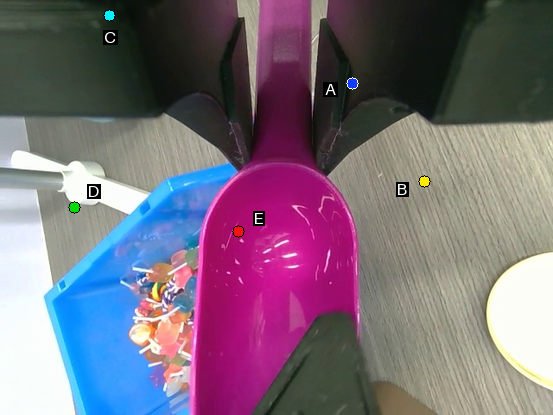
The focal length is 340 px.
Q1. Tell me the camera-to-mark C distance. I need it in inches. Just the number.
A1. 1.2

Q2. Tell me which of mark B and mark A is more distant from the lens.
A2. mark B

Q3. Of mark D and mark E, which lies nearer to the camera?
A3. mark E

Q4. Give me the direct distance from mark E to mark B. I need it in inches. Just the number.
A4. 7.0

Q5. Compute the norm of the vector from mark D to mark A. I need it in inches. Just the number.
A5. 20.7

